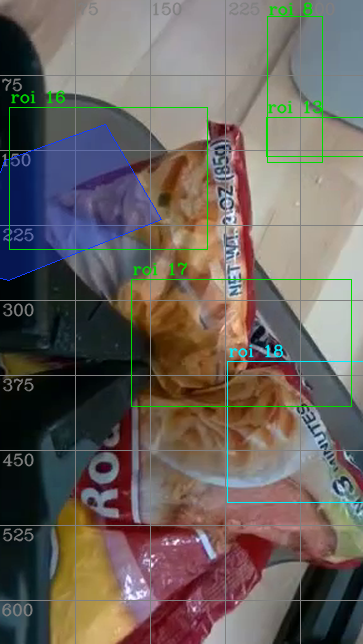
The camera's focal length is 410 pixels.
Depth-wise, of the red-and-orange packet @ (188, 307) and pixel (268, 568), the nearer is the red-and-orange packet @ (188, 307).
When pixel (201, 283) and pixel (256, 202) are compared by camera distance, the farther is pixel (256, 202).
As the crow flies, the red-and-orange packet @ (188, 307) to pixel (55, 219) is 1.5 inches.
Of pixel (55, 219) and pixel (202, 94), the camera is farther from pixel (202, 94).
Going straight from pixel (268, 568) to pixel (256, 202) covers 6.0 inches.
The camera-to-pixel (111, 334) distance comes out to 3.2 inches.
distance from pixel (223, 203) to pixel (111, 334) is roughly 1.5 inches
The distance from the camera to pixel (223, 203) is 3.6 inches.
